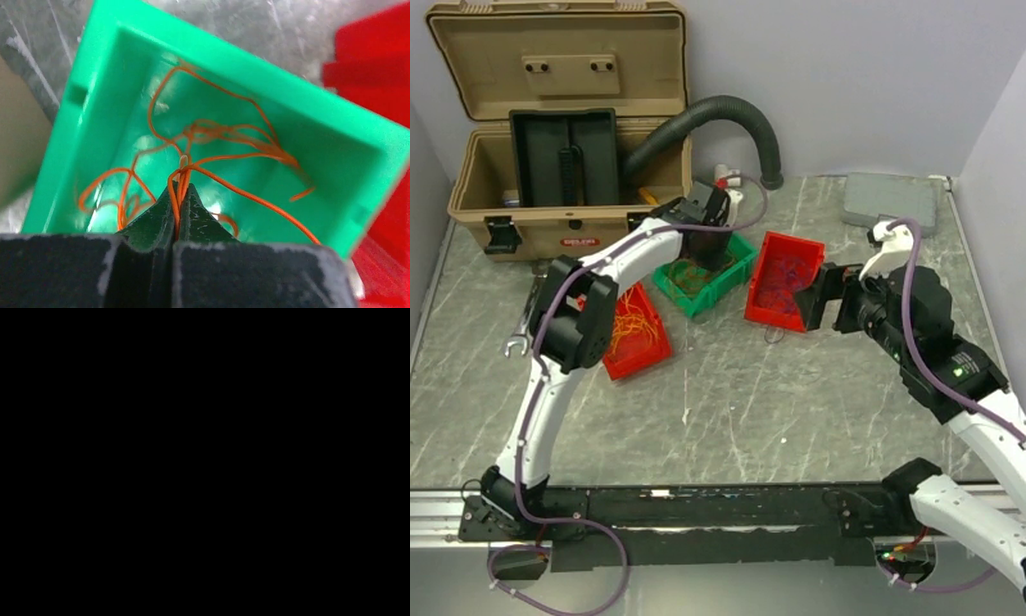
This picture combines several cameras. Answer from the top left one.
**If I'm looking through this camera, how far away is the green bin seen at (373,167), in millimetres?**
102 mm

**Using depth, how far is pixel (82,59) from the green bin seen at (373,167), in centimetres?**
11 cm

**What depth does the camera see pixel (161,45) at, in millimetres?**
86 mm

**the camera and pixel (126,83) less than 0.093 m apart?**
Nope

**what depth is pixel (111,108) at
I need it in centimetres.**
11 cm

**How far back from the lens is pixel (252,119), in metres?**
0.17 m

